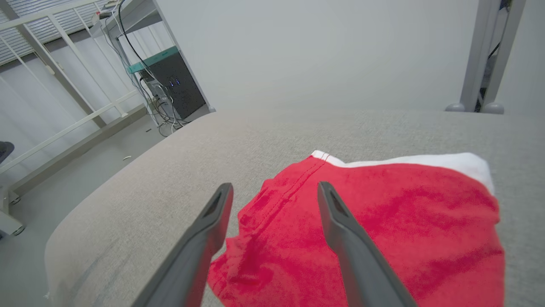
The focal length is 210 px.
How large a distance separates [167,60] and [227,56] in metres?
0.625

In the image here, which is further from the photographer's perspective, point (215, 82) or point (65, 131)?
point (65, 131)

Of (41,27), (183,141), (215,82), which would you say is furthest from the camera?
(41,27)

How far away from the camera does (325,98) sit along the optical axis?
62.7 cm

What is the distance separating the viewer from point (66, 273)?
247 millimetres

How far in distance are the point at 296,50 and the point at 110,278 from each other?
0.611 m

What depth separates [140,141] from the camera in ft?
4.141

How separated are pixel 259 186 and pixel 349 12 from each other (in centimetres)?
44.7

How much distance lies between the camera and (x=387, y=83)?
50.1 cm

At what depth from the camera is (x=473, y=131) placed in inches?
9.54

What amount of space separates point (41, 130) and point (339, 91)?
1.986 metres

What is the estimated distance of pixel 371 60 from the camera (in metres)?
0.490

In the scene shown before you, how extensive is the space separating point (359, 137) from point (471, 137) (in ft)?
0.400

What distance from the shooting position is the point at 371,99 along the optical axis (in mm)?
547

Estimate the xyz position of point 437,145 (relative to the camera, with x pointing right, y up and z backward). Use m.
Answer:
(0.191, 0.009, -0.236)

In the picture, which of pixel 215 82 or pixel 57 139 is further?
pixel 57 139

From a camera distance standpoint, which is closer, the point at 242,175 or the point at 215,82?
the point at 242,175

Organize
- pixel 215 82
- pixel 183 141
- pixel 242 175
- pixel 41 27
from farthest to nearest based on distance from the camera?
pixel 41 27, pixel 215 82, pixel 183 141, pixel 242 175

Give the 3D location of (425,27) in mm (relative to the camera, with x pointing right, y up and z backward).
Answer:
(303, 246, -395)

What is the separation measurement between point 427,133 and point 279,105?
533 millimetres

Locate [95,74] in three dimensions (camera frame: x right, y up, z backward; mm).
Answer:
(-1260, 564, -1463)

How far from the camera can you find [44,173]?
55.21 inches

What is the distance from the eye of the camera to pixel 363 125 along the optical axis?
31.6 cm
